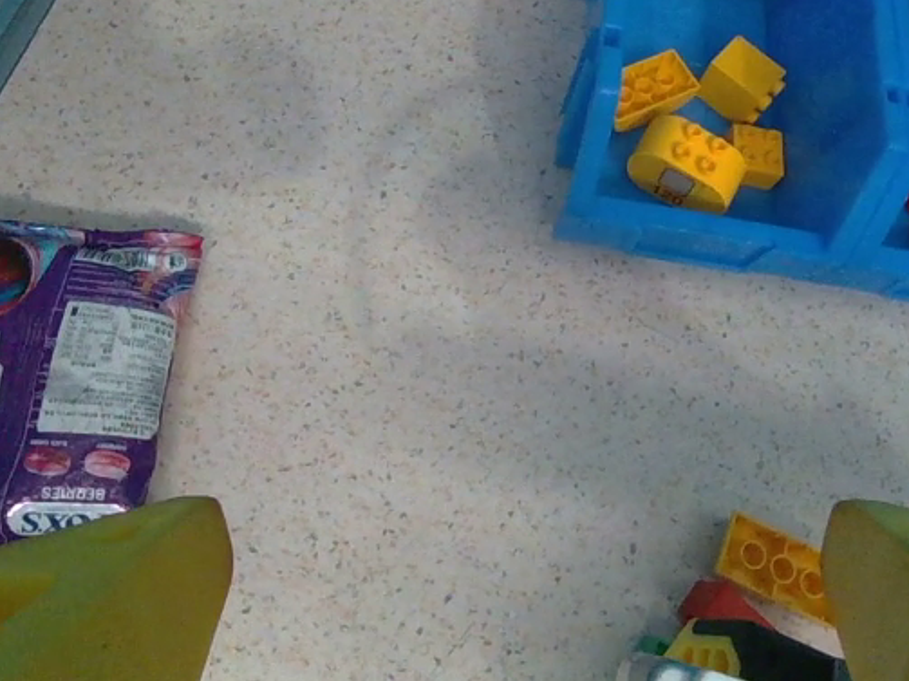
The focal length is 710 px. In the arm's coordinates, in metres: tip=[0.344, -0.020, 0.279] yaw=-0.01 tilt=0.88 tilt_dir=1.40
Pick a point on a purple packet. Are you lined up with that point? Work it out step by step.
Purple packet: at (56, 317)
Where the gripper would land if lowered straight down: (421, 558)
Error right in the picture ~ -0.172 m
Error up in the picture ~ 0.099 m
Picture right, in the arm's axes = (cos(yaw), sin(yaw)) = (cos(-0.01), sin(-0.01)) = (1.000, -0.010)
Picture up, in the arm's axes = (-sin(yaw), cos(yaw)) = (0.010, 1.000)
Move = error right * picture right + error up * picture up = -0.172 * (1.000, -0.010) + 0.099 * (0.010, 1.000) = (-0.171, 0.101) m
Target = tip + move = (0.344, -0.020) + (-0.171, 0.101) = (0.173, 0.081) m
Distance to move = sqrt((-0.171)**2 + 0.101**2) = 0.199 m
Lined up (within 0.02 m)? 0.199 >= 0.02, so no
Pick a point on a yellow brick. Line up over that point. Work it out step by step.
Yellow brick: at (759, 145)
Where the gripper would land if lowered straight down: (421, 558)
Error right in the picture ~ 0.191 m
Error up in the picture ~ 0.236 m
Picture right, in the arm's axes = (cos(yaw), sin(yaw)) = (cos(-0.01), sin(-0.01)) = (1.000, -0.010)
Picture up, in the arm's axes = (-sin(yaw), cos(yaw)) = (0.010, 1.000)
Move = error right * picture right + error up * picture up = 0.191 * (1.000, -0.010) + 0.236 * (0.010, 1.000) = (0.193, 0.234) m
Target = tip + move = (0.344, -0.020) + (0.193, 0.234) = (0.537, 0.214) m
Distance to move = sqrt(0.193**2 + 0.234**2) = 0.303 m
Already lined up (within 0.02 m)? 0.303 >= 0.02, so no
